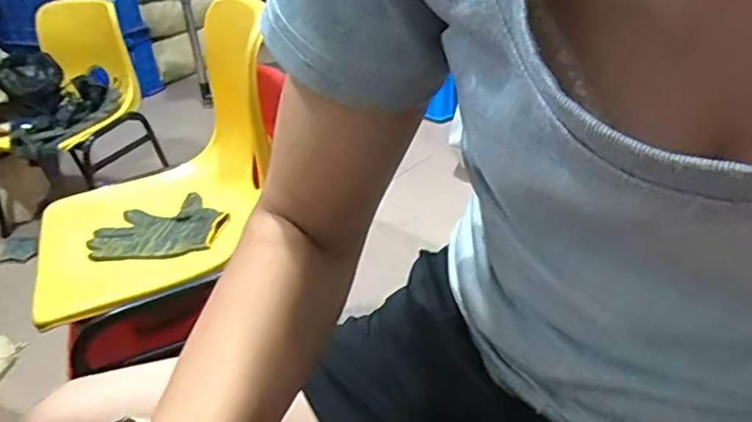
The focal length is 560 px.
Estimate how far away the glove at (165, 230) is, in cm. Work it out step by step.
Opposite edges: (88, 249), (228, 214)
Real size ≈ 21.6 cm
Apparent size = √((228 − 88)² + (249 − 214)²) = 144 px
Depth = focal length × real size ÷ apparent size = 560 × 21.6 ÷ 144 = 84.0 cm
